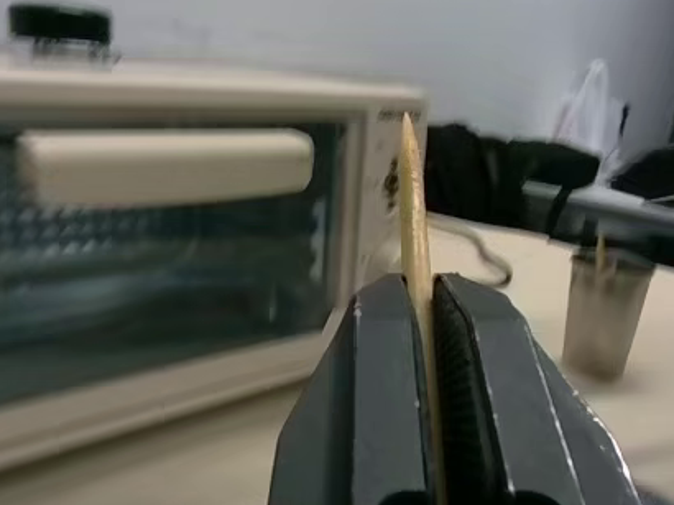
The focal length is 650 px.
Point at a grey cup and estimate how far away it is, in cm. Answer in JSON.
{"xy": [609, 313], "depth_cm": 47.1}
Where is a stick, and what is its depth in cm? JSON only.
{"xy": [413, 208], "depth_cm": 11.0}
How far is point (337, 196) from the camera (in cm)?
38.3
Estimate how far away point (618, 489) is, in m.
0.060
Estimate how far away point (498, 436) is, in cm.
6.1
